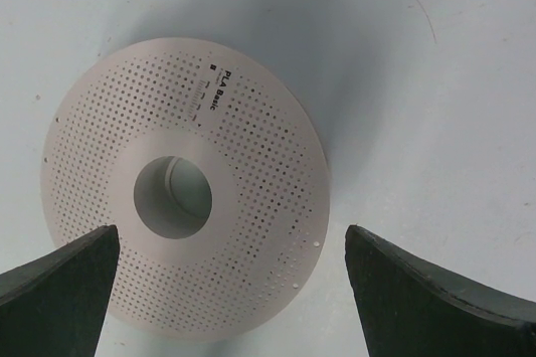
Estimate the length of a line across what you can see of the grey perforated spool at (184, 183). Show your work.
Actual size ≈ 19.4 cm
Edge pixels: (92, 68), (284, 306)
Size in pixels = √((284 − 92)² + (306 − 68)²) = 306 px
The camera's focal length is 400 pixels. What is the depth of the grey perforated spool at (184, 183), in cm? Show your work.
Depth = focal length × actual size / size in pixels = 400 × 19.4 / 306 = 25.4 cm
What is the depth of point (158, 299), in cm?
26.7
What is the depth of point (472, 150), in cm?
26.6
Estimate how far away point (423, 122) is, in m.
0.271
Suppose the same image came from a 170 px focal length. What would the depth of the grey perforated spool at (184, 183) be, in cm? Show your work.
Depth = focal length × actual size / size in pixels = 170 × 19.4 / 306 = 10.8 cm
